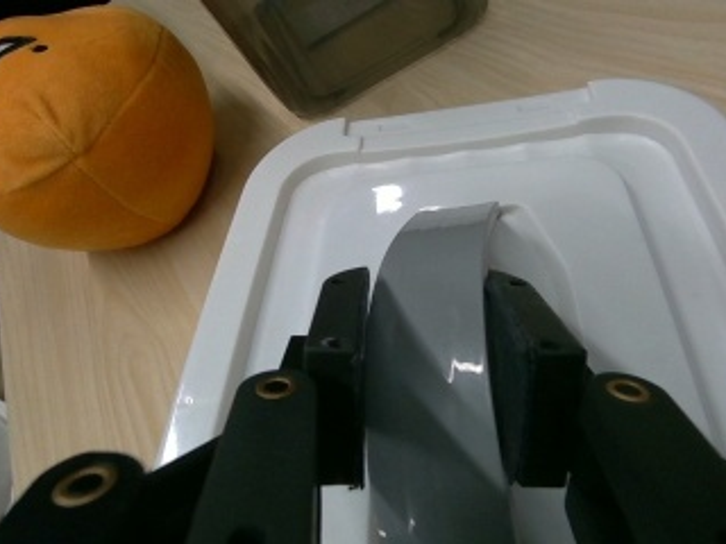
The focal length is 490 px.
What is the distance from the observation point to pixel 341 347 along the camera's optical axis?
0.239ft

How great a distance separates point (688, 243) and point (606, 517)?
0.317 ft

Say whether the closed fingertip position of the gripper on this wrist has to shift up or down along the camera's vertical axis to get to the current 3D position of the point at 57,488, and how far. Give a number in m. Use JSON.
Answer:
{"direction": "down", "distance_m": 0.017}

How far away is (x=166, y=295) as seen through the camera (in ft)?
0.791

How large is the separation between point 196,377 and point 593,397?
10.6 cm

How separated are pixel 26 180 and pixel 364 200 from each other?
0.138 meters

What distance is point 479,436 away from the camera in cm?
7.2

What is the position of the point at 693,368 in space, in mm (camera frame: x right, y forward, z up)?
(71, 104, -21)

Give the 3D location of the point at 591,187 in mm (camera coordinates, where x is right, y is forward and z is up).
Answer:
(69, 147, 26)

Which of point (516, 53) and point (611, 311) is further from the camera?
point (516, 53)

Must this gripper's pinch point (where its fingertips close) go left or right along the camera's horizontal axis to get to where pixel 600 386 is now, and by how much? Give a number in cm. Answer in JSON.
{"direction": "right", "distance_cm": 2.2}

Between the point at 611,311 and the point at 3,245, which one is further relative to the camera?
the point at 3,245

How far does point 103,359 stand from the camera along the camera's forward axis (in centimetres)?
23.4

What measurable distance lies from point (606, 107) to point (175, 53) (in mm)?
193

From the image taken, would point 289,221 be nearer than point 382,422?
No

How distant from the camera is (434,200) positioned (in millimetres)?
166

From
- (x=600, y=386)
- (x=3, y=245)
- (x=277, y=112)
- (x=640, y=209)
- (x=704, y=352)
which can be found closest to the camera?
(x=600, y=386)

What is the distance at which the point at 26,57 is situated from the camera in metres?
0.198

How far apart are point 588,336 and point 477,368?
53mm

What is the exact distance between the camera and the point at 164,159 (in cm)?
22.2

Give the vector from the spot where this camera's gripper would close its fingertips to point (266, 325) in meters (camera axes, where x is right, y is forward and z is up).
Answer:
(-0.042, 0.046, -0.010)

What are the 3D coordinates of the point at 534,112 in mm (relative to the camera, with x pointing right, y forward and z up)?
(61, 174, 57)

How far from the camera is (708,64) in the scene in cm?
18.7

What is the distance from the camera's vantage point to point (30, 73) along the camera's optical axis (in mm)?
195

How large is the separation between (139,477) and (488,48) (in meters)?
0.250

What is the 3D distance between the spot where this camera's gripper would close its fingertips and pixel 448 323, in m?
0.030

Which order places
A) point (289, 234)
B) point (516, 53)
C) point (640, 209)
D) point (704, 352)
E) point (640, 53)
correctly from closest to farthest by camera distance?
point (704, 352) → point (640, 209) → point (289, 234) → point (640, 53) → point (516, 53)
